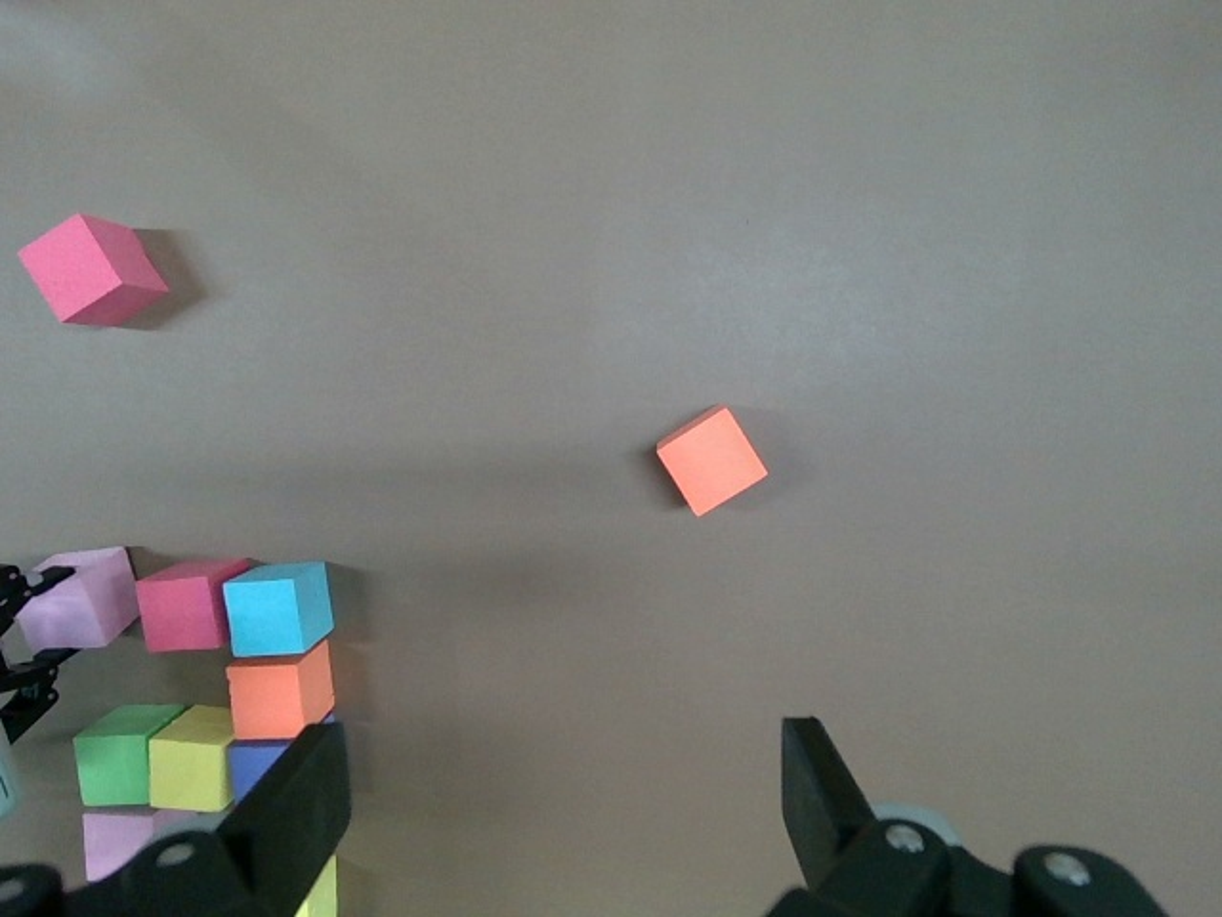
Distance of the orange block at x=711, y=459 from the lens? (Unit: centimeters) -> 55.0 cm
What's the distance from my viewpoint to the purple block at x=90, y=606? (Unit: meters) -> 0.564 m
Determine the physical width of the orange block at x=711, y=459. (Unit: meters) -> 0.061 m
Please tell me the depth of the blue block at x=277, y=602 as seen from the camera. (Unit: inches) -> 22.8 in
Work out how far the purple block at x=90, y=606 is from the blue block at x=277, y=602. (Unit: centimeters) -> 13.9 cm
